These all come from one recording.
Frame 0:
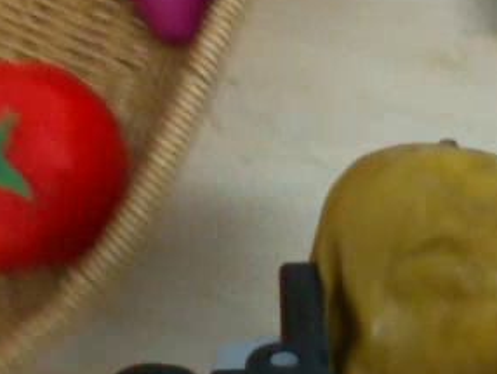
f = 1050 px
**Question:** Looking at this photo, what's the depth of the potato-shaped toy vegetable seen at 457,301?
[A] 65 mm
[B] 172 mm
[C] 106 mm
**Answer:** B

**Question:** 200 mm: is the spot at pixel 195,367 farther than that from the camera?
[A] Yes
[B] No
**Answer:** A

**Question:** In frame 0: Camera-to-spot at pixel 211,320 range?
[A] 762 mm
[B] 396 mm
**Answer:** B

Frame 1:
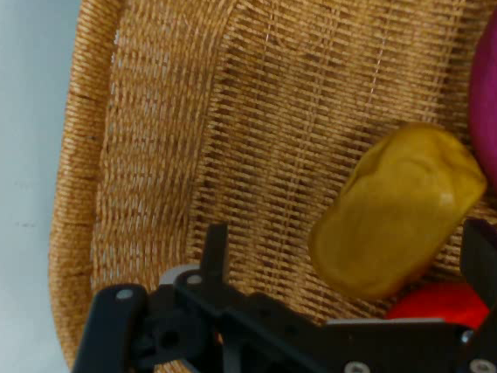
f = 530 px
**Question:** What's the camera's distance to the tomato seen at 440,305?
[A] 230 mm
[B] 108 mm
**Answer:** A

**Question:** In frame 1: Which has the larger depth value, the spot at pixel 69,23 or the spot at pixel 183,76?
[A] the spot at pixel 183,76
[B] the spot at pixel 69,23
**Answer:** B

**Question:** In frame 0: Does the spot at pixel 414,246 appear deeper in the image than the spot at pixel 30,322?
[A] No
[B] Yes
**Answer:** A

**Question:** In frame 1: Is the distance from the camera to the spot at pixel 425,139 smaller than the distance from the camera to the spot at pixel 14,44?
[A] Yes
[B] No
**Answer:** A

